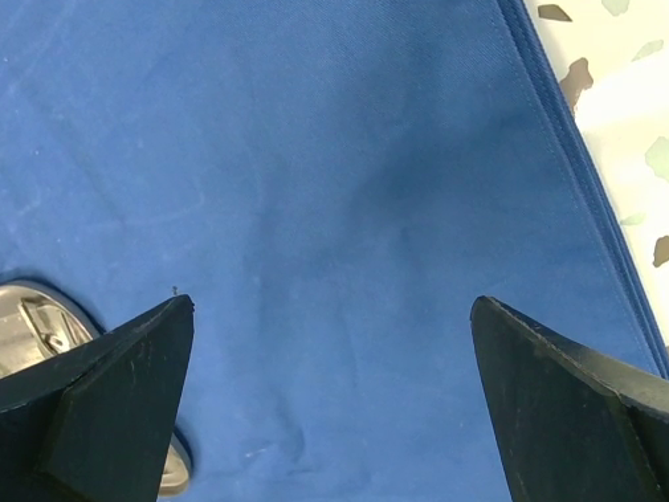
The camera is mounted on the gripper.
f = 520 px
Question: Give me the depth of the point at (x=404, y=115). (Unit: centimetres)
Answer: Somewhere near 18.3 centimetres.

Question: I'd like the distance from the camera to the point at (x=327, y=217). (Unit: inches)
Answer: I'd estimate 8.3 inches.

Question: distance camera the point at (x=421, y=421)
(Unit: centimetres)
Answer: Roughly 25.1 centimetres.

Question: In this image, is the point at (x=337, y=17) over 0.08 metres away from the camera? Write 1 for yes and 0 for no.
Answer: 1

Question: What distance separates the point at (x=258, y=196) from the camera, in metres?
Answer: The point at (x=258, y=196) sits about 0.214 metres away.

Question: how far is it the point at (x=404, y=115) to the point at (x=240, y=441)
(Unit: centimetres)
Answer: They're about 20.7 centimetres apart.

